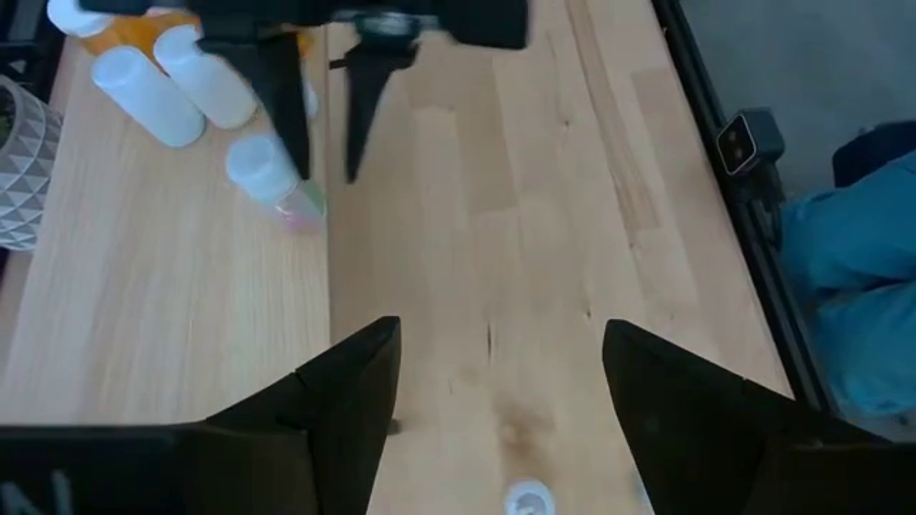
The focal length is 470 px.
Question: is the small bottle near [262, 172] left of the jaws
Answer: Yes.

Question: Up or down in my own frame, to aim at the small bottle near [262, 172]? Tell me briefly.
Answer: Go up.

